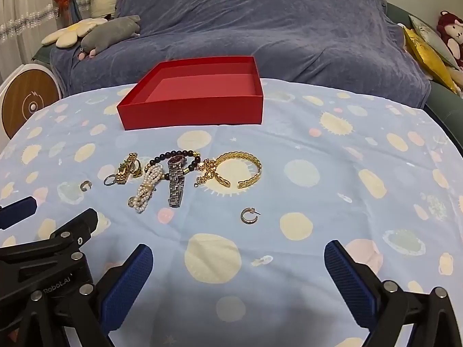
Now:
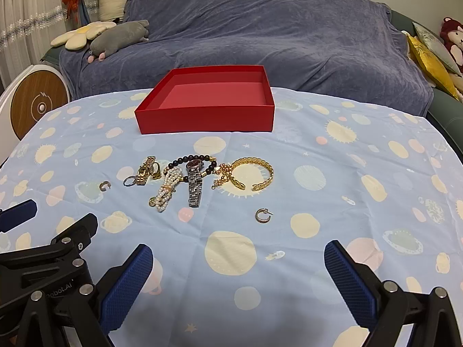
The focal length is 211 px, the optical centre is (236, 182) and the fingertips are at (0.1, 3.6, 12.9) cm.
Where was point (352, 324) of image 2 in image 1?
[349, 333]
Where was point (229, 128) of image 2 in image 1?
[216, 121]
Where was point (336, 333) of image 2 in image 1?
[330, 346]
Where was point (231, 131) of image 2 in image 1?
[218, 124]
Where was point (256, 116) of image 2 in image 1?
[244, 108]
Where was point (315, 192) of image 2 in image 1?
[308, 189]
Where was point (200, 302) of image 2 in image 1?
[179, 313]
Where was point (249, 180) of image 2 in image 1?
[235, 176]
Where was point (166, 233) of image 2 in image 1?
[145, 236]
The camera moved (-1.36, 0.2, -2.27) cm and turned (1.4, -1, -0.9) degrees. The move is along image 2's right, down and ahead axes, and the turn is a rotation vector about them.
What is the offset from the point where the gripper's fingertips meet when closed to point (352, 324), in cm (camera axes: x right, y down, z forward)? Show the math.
In image 1: (349, 333)
Lens distortion: too large to triangulate
Depth by eye ~ 14.4 cm
Right of the camera ~ 11.2 cm
Down from the camera ~ 13.7 cm
Offset = (right, down, depth) - fingertips = (11.2, 13.7, 14.4) - (0.1, 3.6, 12.9) = (11.1, 10.1, 1.5) cm
Between the fingers? no
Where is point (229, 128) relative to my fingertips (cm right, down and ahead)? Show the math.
In image 1: (216, 121)
Lens distortion: small
With the camera's turn undone = (216, 121) rotated by (-1.4, 1, 0.9) degrees = (221, 126)
Shift in x = 221 - 229 = -8 px, too small to triangulate
Depth by eye ~ 33.9 cm
Right of the camera ~ -1.1 cm
Down from the camera ~ -8.9 cm
Offset = (right, down, depth) - fingertips = (-1.1, -8.9, 33.9) - (0.1, 3.6, 12.9) = (-1.2, -12.5, 21.0) cm
Between the fingers? no
